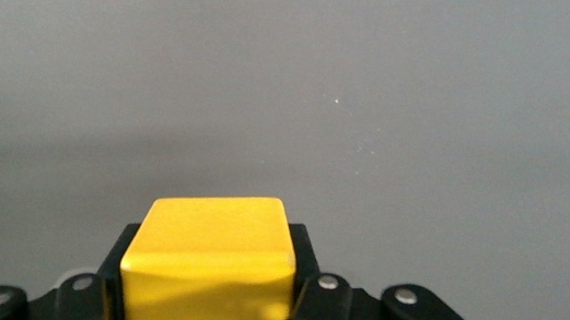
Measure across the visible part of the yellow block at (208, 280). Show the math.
Physical size ~ 4.8 cm
Endpoints: (123, 280), (292, 280)
Size in the image = 292 - 123 = 169 px
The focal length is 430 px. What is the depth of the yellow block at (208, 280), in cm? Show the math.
Depth = focal length * physical size / size in the image = 430 * 4.8 / 169 = 12.2 cm
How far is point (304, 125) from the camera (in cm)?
54.8
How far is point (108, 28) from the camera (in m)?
0.53
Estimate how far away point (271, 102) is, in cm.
54.2
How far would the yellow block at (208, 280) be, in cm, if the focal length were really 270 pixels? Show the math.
Depth = focal length * physical size / size in the image = 270 * 4.8 / 169 = 7.7 cm
